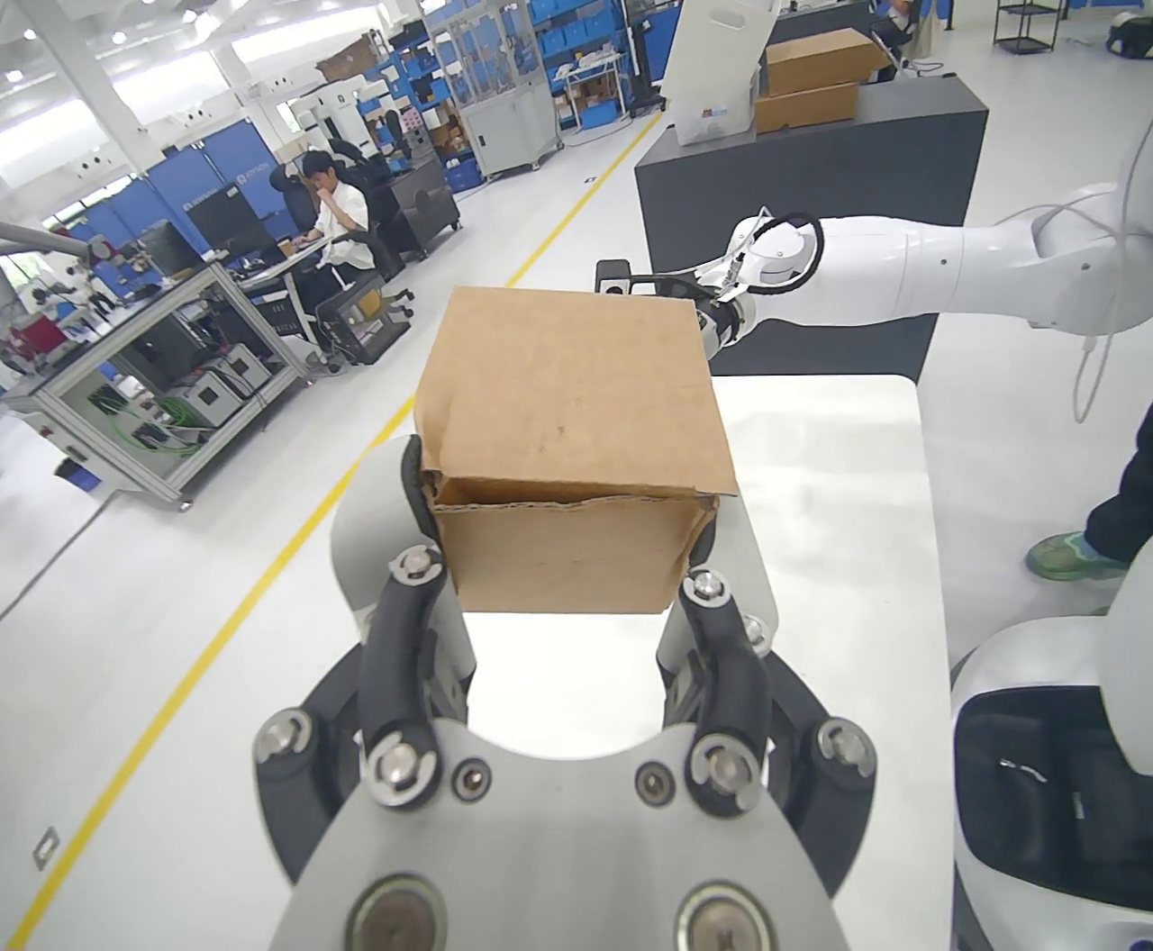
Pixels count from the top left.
**Judging by the image, how wide do you think the carton at [577, 422] is? No need to be exact.**
7 cm

**Along its longest axis, how long is the carton at [577, 422]? No need to be exact.**
10 cm

**Which is closer to where the photo was taken from, the dark cabinet at [812, 181] or the carton at [577, 422]?**
the carton

